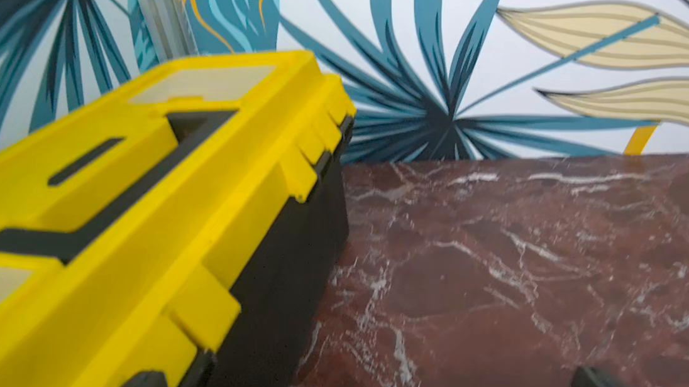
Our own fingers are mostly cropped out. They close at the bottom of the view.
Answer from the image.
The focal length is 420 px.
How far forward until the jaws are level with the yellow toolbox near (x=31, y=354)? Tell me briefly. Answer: Still 2.4 cm.
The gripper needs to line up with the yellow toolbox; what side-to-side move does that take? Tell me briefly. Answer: I'd say 10.0 cm to the left.
